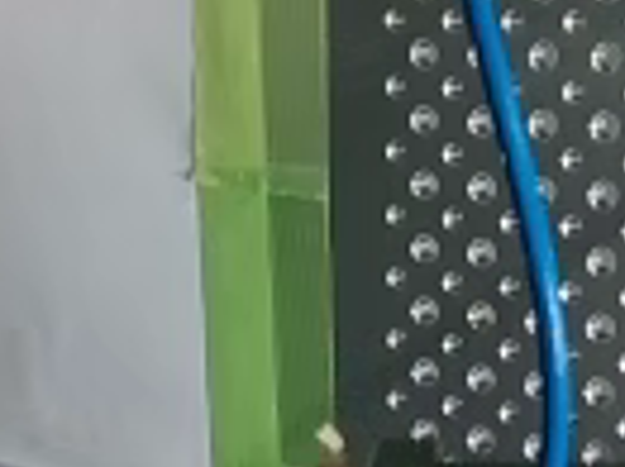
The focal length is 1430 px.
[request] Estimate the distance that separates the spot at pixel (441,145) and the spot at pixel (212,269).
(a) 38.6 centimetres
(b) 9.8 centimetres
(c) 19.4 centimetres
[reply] b
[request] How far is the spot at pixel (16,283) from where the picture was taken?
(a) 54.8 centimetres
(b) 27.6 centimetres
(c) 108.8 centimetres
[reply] a
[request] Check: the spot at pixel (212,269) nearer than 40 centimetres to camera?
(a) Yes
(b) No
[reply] b
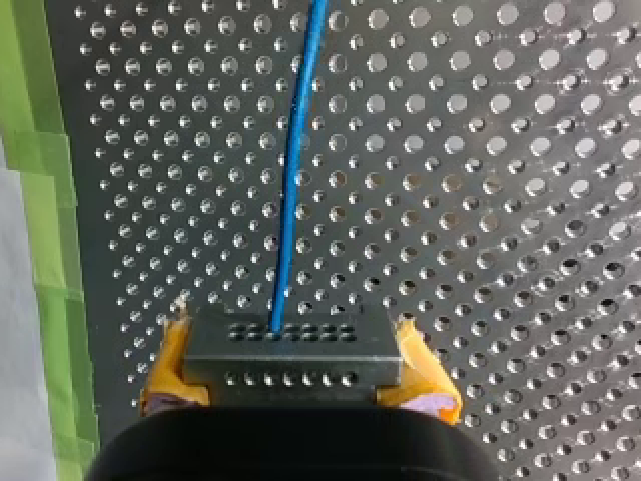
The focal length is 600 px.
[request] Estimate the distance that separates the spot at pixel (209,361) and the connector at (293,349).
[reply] 1.6 centimetres
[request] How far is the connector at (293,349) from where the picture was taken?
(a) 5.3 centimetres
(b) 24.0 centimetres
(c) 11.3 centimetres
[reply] c
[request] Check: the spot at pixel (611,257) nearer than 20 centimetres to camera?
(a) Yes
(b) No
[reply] b
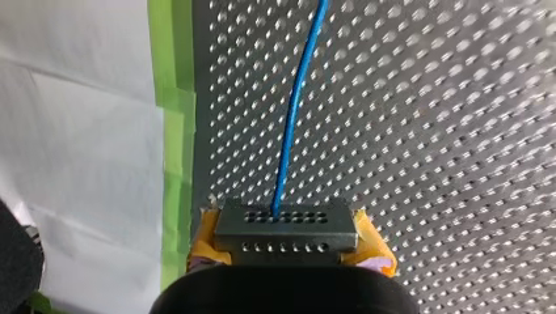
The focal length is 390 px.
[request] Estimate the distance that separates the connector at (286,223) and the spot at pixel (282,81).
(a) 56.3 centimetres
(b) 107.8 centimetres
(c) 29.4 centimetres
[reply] c
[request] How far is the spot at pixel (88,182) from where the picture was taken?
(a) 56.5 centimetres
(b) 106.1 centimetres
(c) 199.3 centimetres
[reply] a
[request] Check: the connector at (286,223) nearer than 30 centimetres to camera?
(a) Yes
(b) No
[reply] a
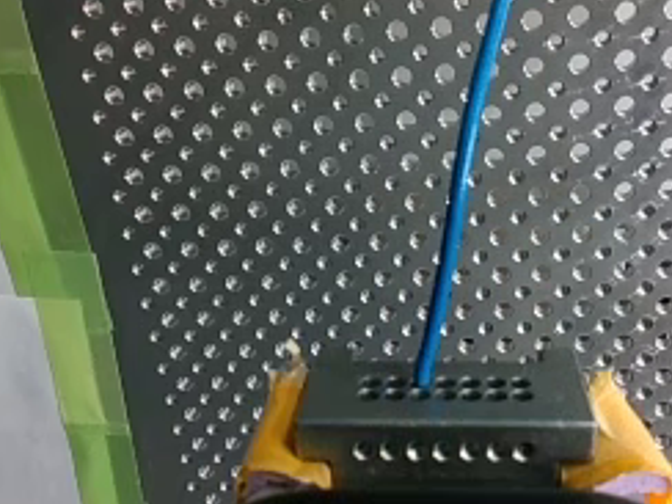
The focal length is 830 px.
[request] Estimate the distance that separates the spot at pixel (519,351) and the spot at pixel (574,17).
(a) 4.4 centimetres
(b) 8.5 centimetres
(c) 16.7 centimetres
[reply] c
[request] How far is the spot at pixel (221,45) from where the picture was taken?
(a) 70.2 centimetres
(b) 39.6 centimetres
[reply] b
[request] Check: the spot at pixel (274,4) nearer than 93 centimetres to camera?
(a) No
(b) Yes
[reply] b
